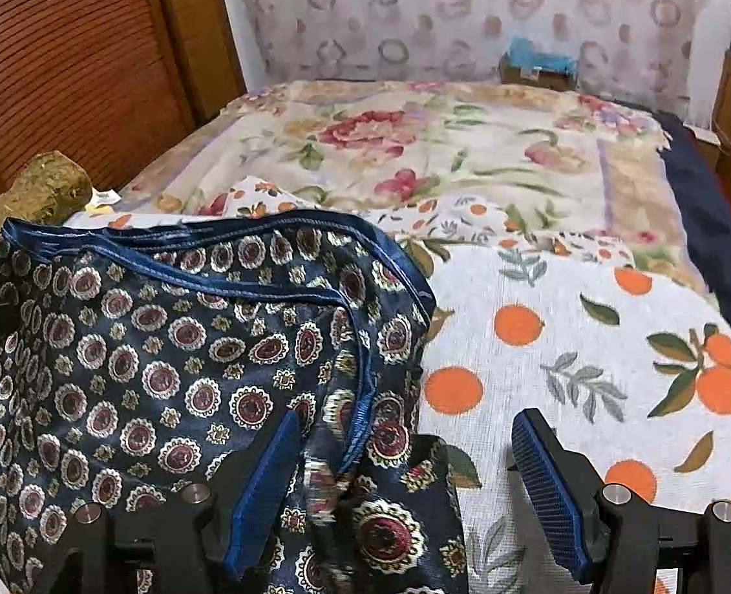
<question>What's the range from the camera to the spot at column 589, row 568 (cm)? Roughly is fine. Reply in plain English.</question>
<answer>The spot at column 589, row 568 has a depth from the camera of 6 cm.</answer>
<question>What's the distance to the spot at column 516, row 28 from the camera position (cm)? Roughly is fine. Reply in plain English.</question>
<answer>The spot at column 516, row 28 appears at a camera distance of 130 cm.</answer>
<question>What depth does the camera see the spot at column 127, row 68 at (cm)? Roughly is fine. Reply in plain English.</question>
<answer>The distance between the camera and the spot at column 127, row 68 comes out to 82 cm.</answer>
